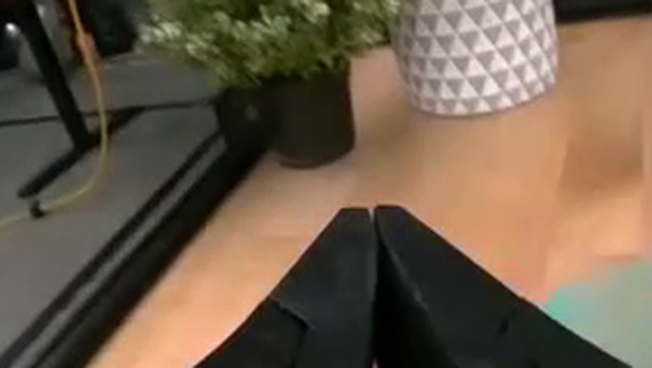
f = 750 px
Q1. Please report the distance between the lens and the point at 623,130.
A1. 50.2 cm

Q2. Can you tell how far the point at 468,304 is from the camera?
A2. 7.7 cm

Q3. Measured from the camera, is the point at 408,160 farther than the point at 130,84? Yes or no?
A3. no

Q4. Tell me the distance between the camera and the point at 98,244.
A4. 235.7 cm

Q5. Work out how far the point at 350,5 is from the camera's viewpoint.
A5. 47.5 cm

Q6. what is distance of the point at 562,130 to the camera
A6. 52.1 cm

